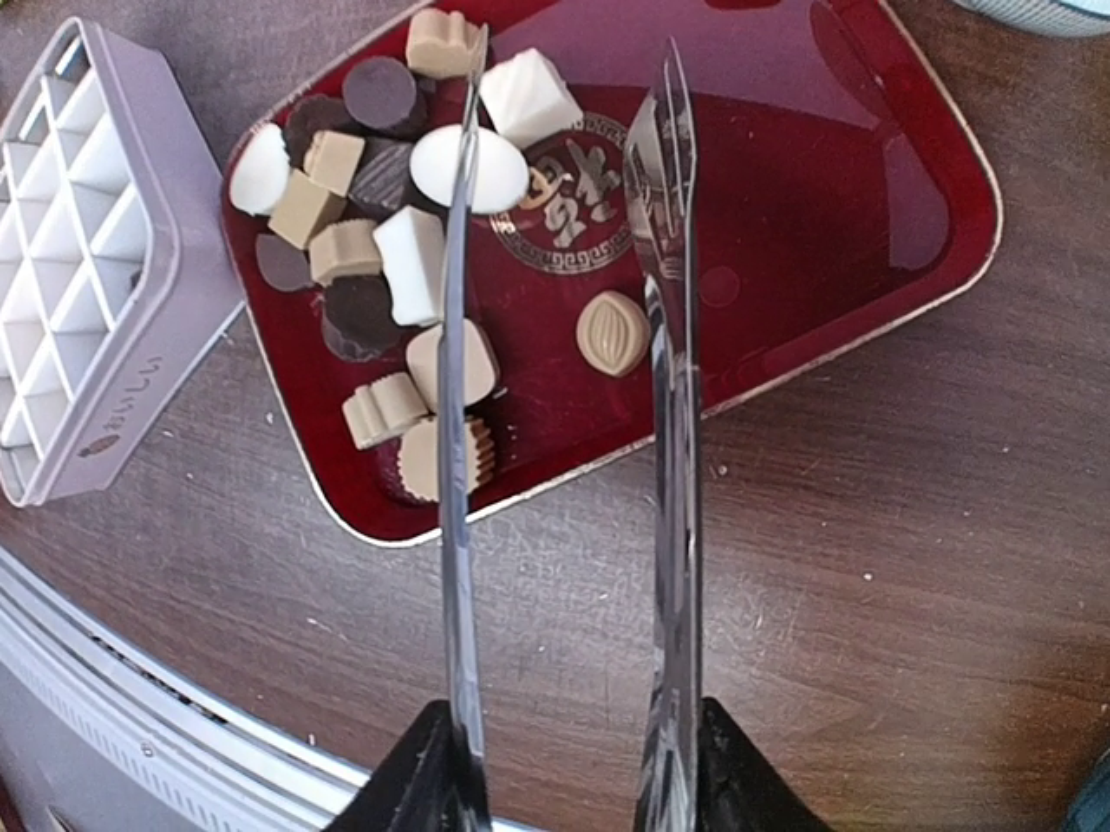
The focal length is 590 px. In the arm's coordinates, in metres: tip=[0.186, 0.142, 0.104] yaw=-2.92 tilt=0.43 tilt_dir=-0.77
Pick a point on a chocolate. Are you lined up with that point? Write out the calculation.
Chocolate: pixel (384, 96)
Where the gripper would land: (644, 559)
Error right in the picture ≈ -0.080 m
Error up in the picture ≈ 0.156 m
Picture right, in the arm's axes = (cos(yaw), sin(yaw)) = (cos(-2.92), sin(-2.92)) = (-0.976, -0.220)
Picture up, in the arm's axes = (-sin(yaw), cos(yaw)) = (0.220, -0.976)
Move = error right × picture right + error up × picture up = -0.080 × (-0.976, -0.220) + 0.156 × (0.220, -0.976) = (0.112, -0.135) m
Target = tip + move = (0.186, 0.142) + (0.112, -0.135) = (0.298, 0.007) m
Length of the move = √(0.112² + (-0.135)²) = 0.175 m
Lined up (within 0.02 m)? 0.175 ≥ 0.02, so no
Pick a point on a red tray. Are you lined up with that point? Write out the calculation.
Red tray: pixel (850, 208)
Where the gripper would land: (644, 559)
Error right in the picture ≈ 0.068 m
Error up in the picture ≈ 0.111 m
Picture right, in the arm's axes = (cos(yaw), sin(yaw)) = (cos(-2.92), sin(-2.92)) = (-0.976, -0.220)
Picture up, in the arm's axes = (-sin(yaw), cos(yaw)) = (0.220, -0.976)
Move = error right × picture right + error up × picture up = 0.068 × (-0.976, -0.220) + 0.111 × (0.220, -0.976) = (-0.042, -0.123) m
Target = tip + move = (0.186, 0.142) + (-0.042, -0.123) = (0.144, 0.019) m
Length of the move = √((-0.042)² + (-0.123)²) = 0.130 m
Lined up (within 0.02 m)? 0.130 ≥ 0.02, so no
